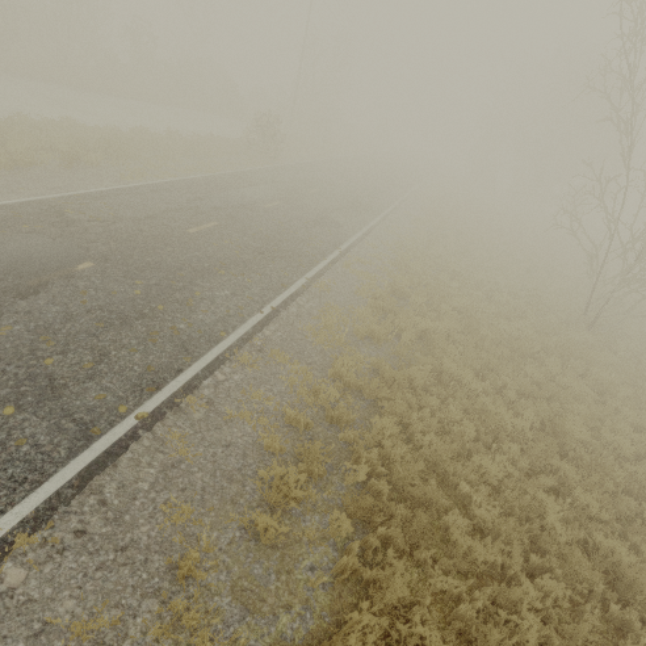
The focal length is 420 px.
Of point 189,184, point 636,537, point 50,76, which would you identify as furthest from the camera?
point 50,76

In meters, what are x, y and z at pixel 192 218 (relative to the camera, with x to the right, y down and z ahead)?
(-4.09, -3.27, 13.71)

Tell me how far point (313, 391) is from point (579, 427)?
6.54 metres

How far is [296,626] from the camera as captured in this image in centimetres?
458

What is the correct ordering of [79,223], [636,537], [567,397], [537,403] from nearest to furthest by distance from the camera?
[636,537]
[537,403]
[567,397]
[79,223]

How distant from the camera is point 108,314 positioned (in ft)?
26.8

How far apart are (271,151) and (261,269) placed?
1744cm

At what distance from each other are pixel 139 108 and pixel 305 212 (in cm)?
2020

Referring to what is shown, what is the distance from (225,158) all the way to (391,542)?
2270 centimetres

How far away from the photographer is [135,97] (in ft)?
109

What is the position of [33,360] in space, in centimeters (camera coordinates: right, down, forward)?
(-441, 59, 666)

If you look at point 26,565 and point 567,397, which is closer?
point 26,565

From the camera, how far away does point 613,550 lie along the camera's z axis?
6.73m

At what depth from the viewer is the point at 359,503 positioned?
5859mm

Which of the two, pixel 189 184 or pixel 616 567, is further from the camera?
pixel 189 184

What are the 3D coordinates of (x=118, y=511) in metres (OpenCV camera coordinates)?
(-2.50, 2.32, 5.20)

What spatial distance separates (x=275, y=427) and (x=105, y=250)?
6357 millimetres

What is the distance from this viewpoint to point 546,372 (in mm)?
11721

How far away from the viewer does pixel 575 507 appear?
7358mm

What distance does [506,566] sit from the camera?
5.94m

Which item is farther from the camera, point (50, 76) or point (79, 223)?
point (50, 76)

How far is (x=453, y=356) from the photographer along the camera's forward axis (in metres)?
11.0
